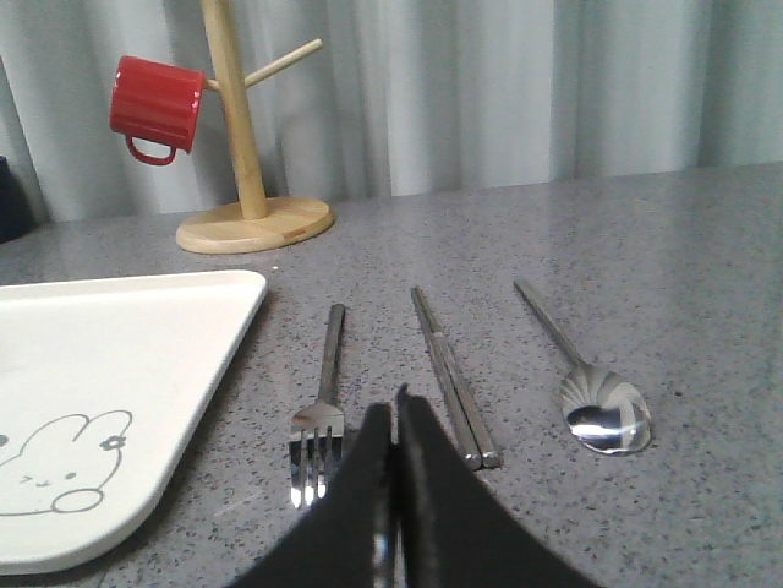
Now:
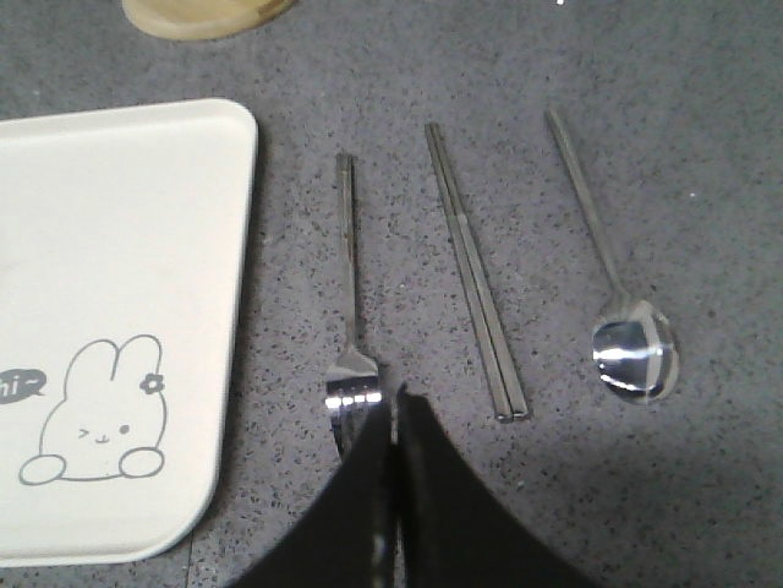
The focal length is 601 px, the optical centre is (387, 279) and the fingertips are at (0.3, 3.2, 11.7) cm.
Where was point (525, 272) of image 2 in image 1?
[496, 370]
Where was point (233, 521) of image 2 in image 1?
[160, 552]
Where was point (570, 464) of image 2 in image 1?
[544, 502]
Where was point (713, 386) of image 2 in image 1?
[690, 442]
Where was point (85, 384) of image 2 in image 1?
[45, 444]
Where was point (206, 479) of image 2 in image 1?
[137, 507]
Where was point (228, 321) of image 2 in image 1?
[201, 397]
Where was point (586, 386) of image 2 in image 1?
[559, 443]
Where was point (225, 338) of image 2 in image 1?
[195, 408]
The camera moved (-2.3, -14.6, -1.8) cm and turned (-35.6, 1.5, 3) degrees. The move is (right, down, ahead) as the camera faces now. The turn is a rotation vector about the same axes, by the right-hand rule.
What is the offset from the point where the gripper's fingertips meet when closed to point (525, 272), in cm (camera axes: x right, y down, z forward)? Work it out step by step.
Match in image 1: (496, 370)
Lens distortion: small
With the camera's turn undone = (496, 370) rotated by (35.6, -1.5, -3) degrees = (485, -33)
Disparity in y = -33 - 272 = -305 px
Pixels from centre = -33 - 279 = -312 px
Depth = (focal length · move down - pixels from centre · move ahead) / disparity = (601 · (-14.6) - (-312) · (-1.8)) / (-305) = (-8774.6 - 561.6) / (-305) = -9336.2 / (-305) = 30.6 cm
Right of the camera = (x - centre x) · depth / focal length = (525 - 387) · 30.6 / 601 = 7.0 cm
Down from the camera = (y - centre y) · depth / focal length = (272 - 279) · 30.6 / 601 = -0.4 cm
From the fingertips = (right, down, depth) - fingertips = (7.0, -0.4, 30.6) - (0.3, 3.2, 11.7) = (6.7, -3.6, 18.9) cm
Between the fingers? no
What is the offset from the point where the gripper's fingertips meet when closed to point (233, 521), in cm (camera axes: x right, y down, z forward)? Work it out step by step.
Match in image 1: (160, 552)
Lens distortion: small
With the camera's turn undone = (160, 552) rotated by (35.6, -1.5, -3) degrees = (164, 172)
Disparity in y = 172 - 521 = -349 px
Pixels from centre = 172 - 279 = -107 px
Depth = (focal length · move down - pixels from centre · move ahead) / disparity = (601 · (-14.6) - (-107) · (-1.8)) / (-349) = (-8774.6 - 192.6) / (-349) = -8967.2 / (-349) = 25.7 cm
Right of the camera ≈ -6.5 cm
Down from the camera ≈ 10.2 cm
From the fingertips = (right, down, depth) - fingertips = (-6.5, 10.2, 25.7) - (0.3, 3.2, 11.7) = (-6.8, 7.0, 14.0) cm
Between the fingers? no
